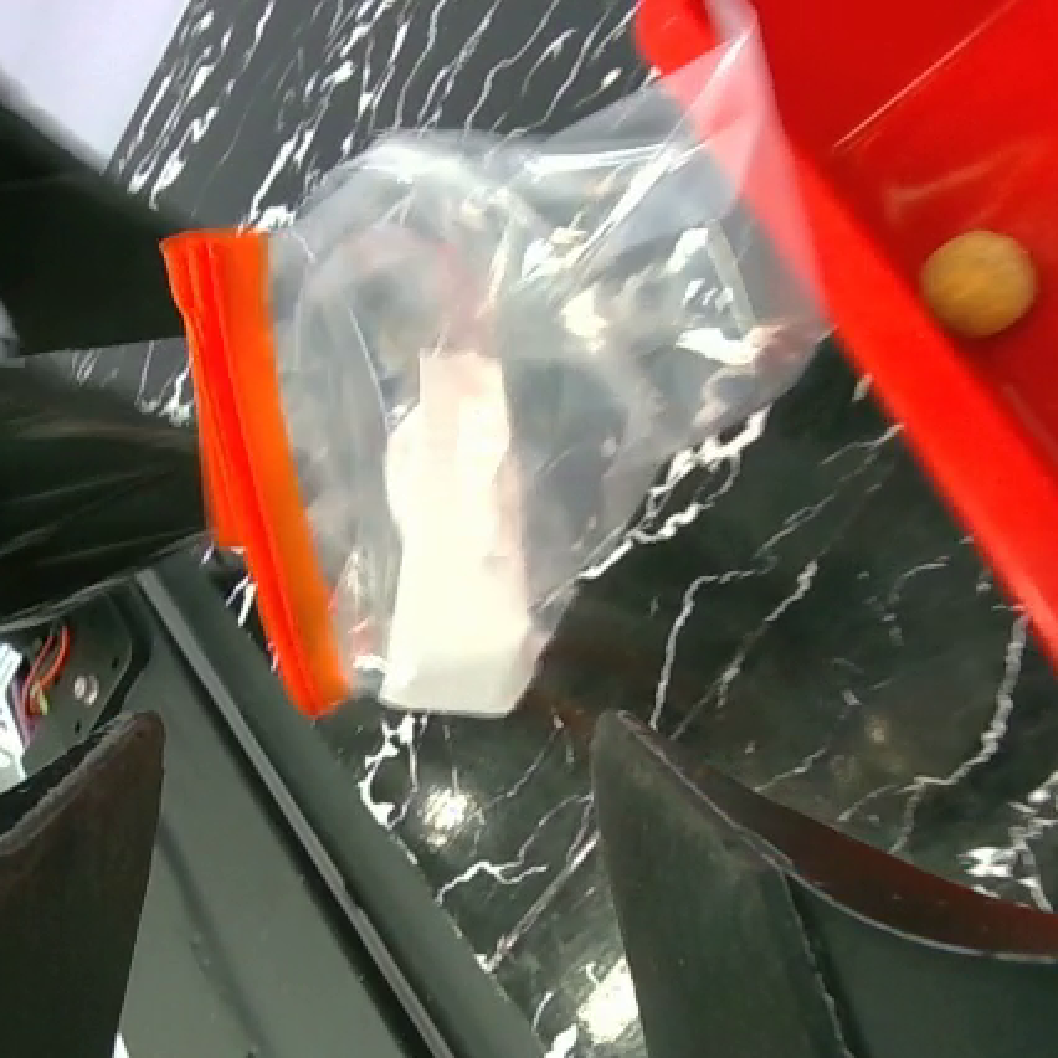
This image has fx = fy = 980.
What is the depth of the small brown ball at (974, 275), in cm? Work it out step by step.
Real size ~ 2.4 cm
Opposite edges: (948, 241), (1011, 324)
Size in the image = sqrt((1011 - 948)**2 + (324 - 241)**2) = 104 px
Distance = focal length * real size / size in the image = 980 * 2.4 / 104 = 22.6 cm
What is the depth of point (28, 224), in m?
0.233
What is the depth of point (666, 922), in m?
0.109
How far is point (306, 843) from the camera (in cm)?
36.5
